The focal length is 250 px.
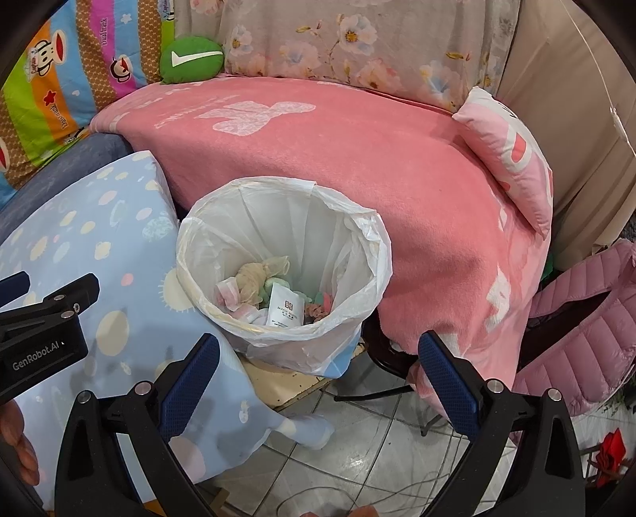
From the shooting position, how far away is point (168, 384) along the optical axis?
0.07m

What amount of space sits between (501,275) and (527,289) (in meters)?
0.30

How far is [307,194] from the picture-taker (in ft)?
1.15

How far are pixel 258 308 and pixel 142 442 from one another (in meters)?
0.36

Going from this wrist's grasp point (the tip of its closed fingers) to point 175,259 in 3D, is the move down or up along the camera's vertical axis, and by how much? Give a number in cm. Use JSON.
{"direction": "up", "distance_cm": 4.7}

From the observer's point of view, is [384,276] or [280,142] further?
[280,142]

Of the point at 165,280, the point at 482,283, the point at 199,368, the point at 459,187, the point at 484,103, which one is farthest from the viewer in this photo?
the point at 484,103

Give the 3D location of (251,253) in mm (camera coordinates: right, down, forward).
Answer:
(-120, -25, 424)

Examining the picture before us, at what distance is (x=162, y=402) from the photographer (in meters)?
0.06

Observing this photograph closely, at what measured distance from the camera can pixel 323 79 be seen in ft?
2.67

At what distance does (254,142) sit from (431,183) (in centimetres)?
31.2

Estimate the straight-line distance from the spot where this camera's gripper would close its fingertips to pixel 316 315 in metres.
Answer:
0.27

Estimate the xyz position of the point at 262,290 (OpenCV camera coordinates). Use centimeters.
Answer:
(-9.9, 3.9, 41.8)

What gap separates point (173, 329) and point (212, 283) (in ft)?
0.45

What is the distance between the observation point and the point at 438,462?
26.66 inches

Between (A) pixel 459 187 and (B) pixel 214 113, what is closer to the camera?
(A) pixel 459 187

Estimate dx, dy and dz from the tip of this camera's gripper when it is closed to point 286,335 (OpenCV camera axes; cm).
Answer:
(-3.0, 2.2, 7.6)

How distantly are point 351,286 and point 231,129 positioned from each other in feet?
1.26

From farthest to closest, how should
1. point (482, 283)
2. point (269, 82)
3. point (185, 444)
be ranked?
point (269, 82)
point (482, 283)
point (185, 444)

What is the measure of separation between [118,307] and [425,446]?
1076 mm

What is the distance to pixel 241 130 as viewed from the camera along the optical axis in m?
0.41

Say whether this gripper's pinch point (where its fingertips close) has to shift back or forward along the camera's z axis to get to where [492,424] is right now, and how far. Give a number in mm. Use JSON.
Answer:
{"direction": "back", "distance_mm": 82}

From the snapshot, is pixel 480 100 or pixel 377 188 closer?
pixel 377 188

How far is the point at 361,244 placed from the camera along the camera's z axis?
0.31 metres

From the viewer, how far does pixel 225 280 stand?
0.37 meters

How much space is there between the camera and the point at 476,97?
47.0 centimetres

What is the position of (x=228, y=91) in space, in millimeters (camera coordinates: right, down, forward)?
(-317, -610, 653)
